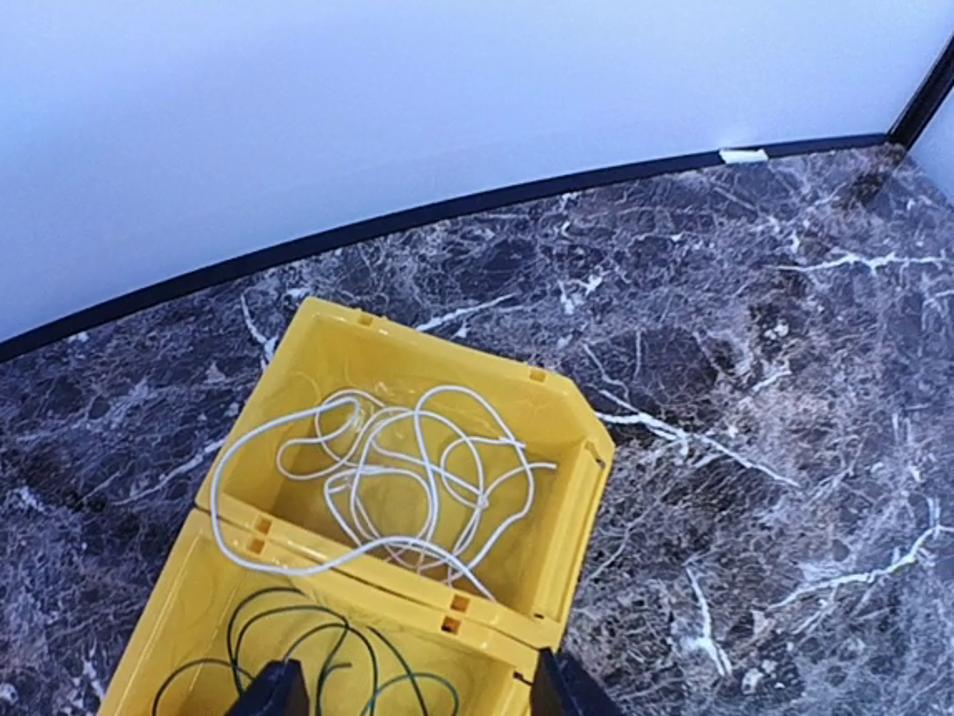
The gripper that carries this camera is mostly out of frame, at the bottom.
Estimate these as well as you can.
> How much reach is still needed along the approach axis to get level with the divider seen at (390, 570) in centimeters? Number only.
11.2
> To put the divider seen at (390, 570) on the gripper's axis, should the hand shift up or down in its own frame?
down
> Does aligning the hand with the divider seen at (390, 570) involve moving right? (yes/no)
no
